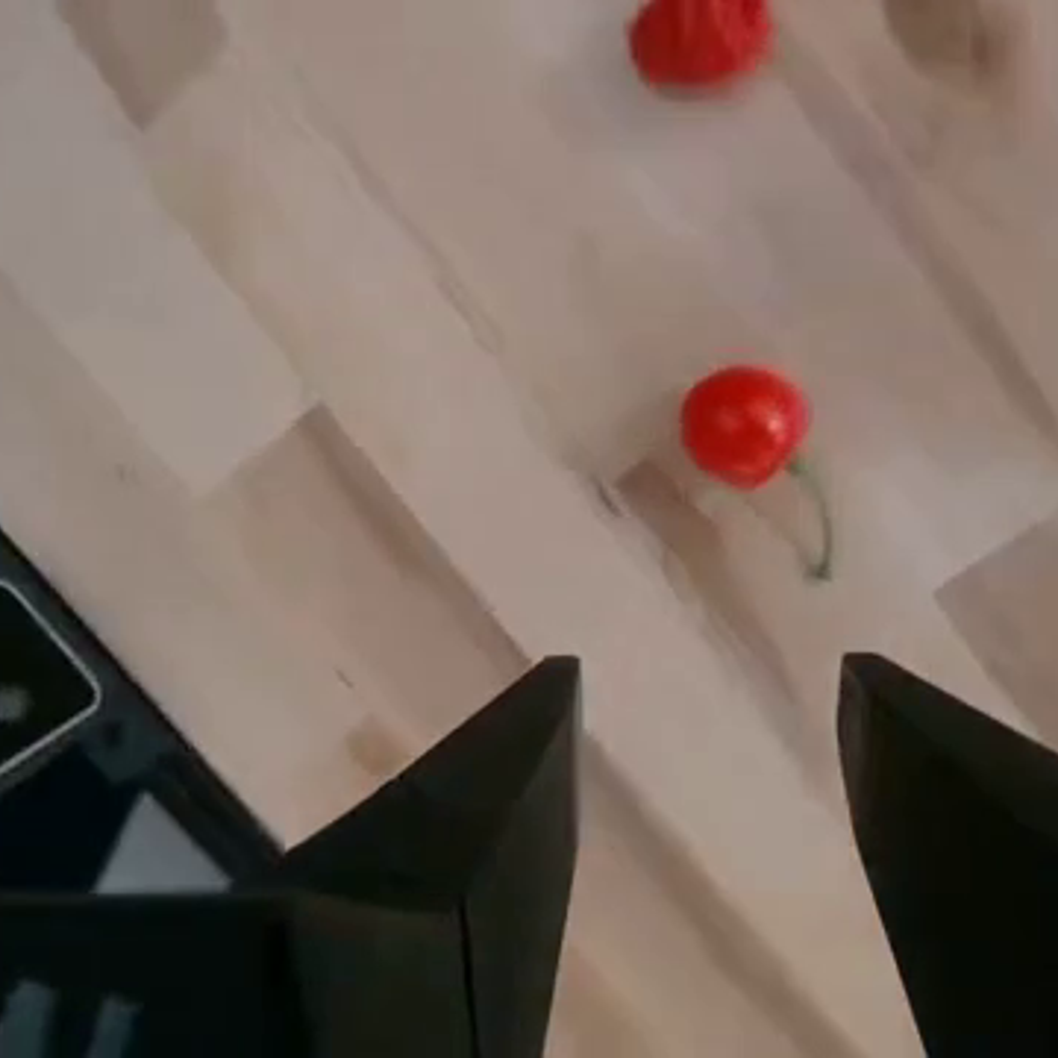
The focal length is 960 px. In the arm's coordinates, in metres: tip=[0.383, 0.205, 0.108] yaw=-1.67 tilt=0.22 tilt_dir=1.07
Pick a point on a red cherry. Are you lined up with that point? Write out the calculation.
Red cherry: at (745, 421)
Going straight down, the gripper lands at: (781, 484)
Gap right in the image ≈ -0.007 m
Gap up in the image ≈ 0.017 m
Image right, in the arm's axes = (cos(yaw), sin(yaw)) = (cos(-1.67), sin(-1.67)) = (-0.099, -0.995)
Image up, in the arm's axes = (-sin(yaw), cos(yaw)) = (0.995, -0.099)
Move = gap right × image right + gap up × image up = -0.007 × (-0.099, -0.995) + 0.017 × (0.995, -0.099) = (0.018, 0.005) m
Goal = tip + move = (0.383, 0.205) + (0.018, 0.005) = (0.401, 0.210) m
Distance to move = √(0.018² + 0.005²) = 0.019 m
Lined up (within 0.02 m)? 0.019 < 0.02, so yes
